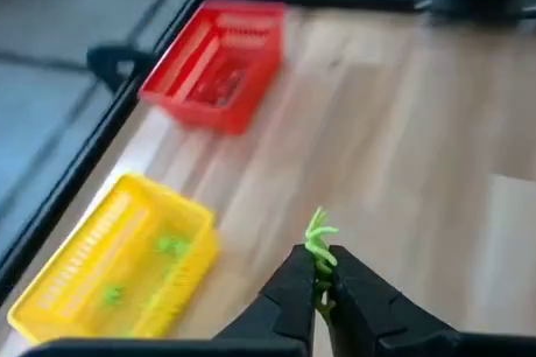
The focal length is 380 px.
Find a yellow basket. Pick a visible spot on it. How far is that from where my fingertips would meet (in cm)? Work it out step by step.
Where the fingertips would meet: pixel (320, 266), depth ≈ 11.0 cm
Yellow basket: pixel (111, 289), depth ≈ 35.2 cm
Ahead = object depth - fingertip depth = 35.2 - 11.0 = 24.2 cm
Right of the fingertips ≈ -17.3 cm
Down from the fingertips ≈ 6.5 cm
Total distance = √(ahead² + right² + down²) = √(24.2² + (-17.3)² + 6.5²) = 30.4 cm
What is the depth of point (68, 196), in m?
0.419
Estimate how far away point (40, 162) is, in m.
1.768
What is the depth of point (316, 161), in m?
0.375
